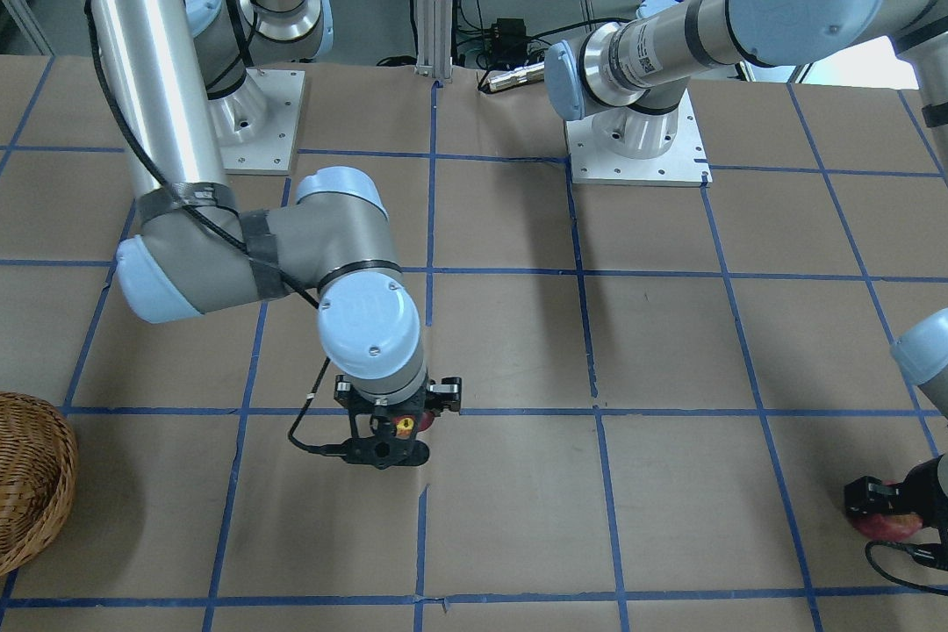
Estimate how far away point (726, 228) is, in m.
1.038
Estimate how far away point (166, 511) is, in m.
0.770
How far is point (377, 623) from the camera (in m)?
0.718
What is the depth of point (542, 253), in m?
0.994
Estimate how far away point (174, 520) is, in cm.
76.6
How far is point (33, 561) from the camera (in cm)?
73.2
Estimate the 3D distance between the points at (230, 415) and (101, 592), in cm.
24.6
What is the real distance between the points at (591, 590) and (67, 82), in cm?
125.4
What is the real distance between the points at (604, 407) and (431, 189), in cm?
47.1
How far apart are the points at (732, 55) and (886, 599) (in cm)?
68.1
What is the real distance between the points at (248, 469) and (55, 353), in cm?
33.9
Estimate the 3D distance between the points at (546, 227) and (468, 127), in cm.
26.7
